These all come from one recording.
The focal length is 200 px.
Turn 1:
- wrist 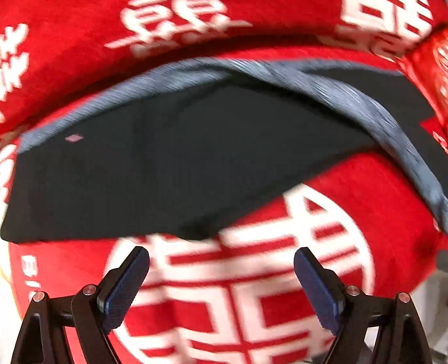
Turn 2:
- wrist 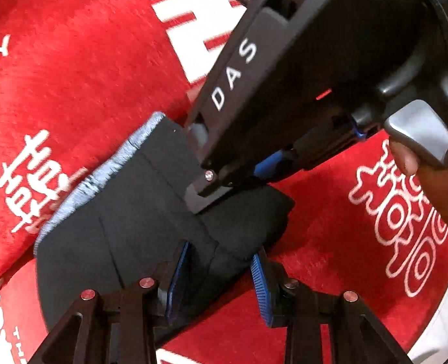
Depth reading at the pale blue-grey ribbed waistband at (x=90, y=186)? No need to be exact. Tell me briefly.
Depth: 0.19 meters.
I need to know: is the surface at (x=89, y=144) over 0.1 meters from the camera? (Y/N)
Y
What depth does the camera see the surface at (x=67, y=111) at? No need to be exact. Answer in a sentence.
It's roughly 0.19 meters from the lens.
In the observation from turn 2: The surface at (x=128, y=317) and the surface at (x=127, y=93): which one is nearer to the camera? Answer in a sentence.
I'd say the surface at (x=128, y=317).
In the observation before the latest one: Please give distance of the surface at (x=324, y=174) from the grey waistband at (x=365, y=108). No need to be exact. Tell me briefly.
Approximately 0.11 meters.
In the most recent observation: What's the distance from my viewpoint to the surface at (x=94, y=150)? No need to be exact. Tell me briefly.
About 0.23 meters from the camera.
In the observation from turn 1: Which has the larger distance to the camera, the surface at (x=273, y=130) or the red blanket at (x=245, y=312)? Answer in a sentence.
It's the surface at (x=273, y=130).
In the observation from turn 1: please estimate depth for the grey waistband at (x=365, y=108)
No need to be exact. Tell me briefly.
Estimated at 0.20 meters.
